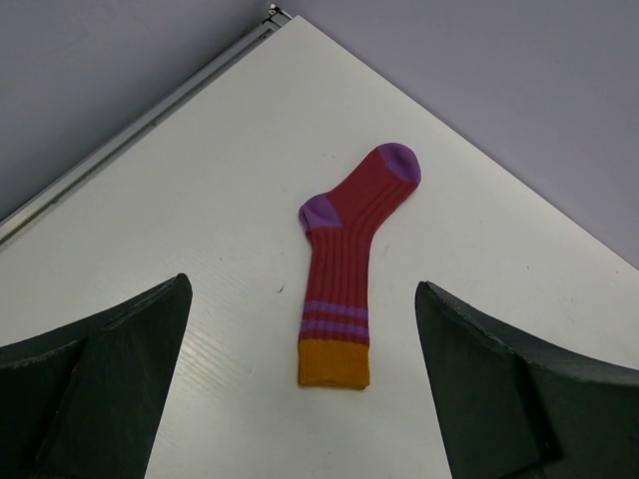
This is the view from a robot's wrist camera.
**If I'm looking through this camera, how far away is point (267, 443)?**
34.9 centimeters

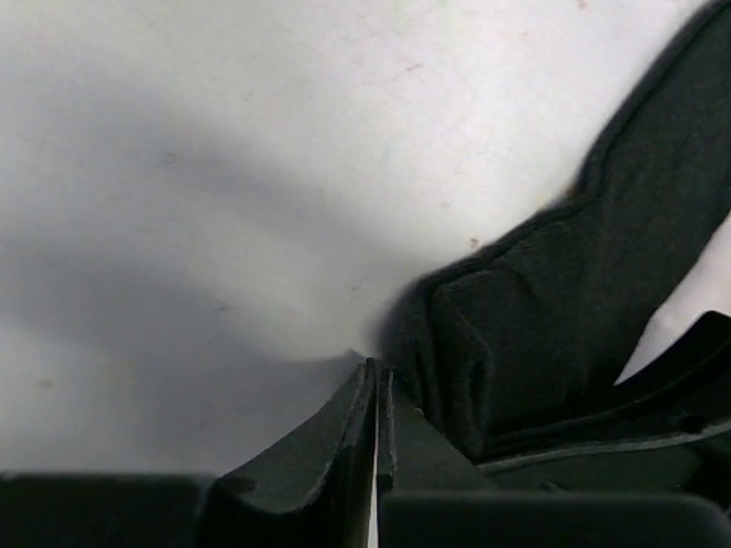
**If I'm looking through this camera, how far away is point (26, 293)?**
10.7 centimeters

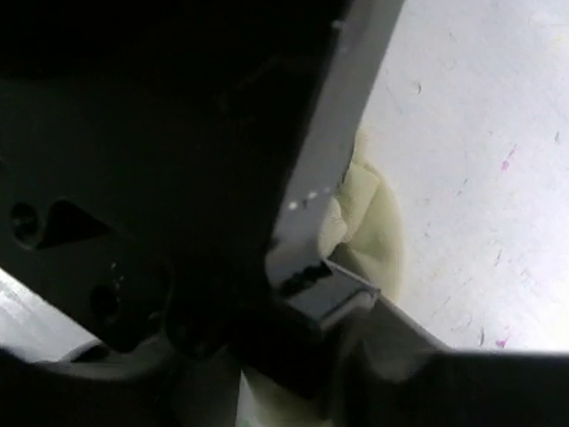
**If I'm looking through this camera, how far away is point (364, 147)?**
16.0 centimeters

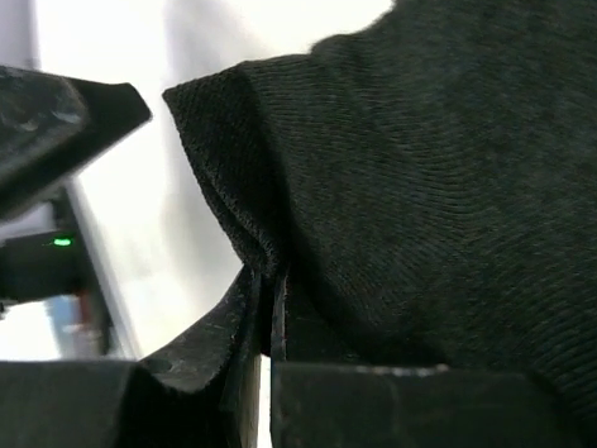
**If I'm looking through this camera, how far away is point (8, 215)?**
18.0 centimeters

